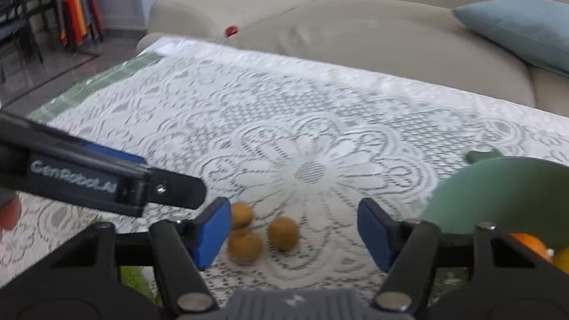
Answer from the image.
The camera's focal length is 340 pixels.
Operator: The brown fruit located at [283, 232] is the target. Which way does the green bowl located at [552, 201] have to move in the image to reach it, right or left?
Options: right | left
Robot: left
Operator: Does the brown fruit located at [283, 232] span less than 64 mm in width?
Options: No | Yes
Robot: Yes
